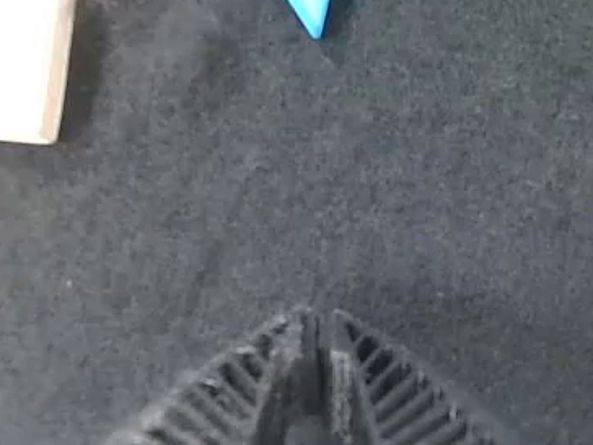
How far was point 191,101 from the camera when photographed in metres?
0.14

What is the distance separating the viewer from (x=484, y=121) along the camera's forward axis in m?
0.14

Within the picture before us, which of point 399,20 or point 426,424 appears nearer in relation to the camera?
point 426,424

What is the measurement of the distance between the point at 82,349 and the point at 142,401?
0.047 ft

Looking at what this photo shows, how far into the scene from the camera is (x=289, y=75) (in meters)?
0.14

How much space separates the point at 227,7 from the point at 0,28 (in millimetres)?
40

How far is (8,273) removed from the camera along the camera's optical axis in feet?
0.45

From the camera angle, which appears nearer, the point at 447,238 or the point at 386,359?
the point at 386,359

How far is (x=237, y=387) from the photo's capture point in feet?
0.36

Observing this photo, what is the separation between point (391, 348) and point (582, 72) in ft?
0.23

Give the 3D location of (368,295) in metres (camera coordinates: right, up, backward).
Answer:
(0.014, -0.014, -0.137)

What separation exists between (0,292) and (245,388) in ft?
0.18

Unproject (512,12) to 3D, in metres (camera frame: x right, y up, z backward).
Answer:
(0.042, 0.041, -0.143)

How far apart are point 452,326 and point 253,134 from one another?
5.2cm

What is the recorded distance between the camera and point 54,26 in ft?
0.46

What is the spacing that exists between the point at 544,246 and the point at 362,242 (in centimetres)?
3.5

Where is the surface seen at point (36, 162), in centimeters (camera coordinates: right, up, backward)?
(-4.7, 1.1, -14.1)

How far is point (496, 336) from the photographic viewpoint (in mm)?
136

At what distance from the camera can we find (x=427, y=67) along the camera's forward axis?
0.14m

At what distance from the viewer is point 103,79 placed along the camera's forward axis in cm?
14.4

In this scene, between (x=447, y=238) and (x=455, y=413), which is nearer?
(x=455, y=413)
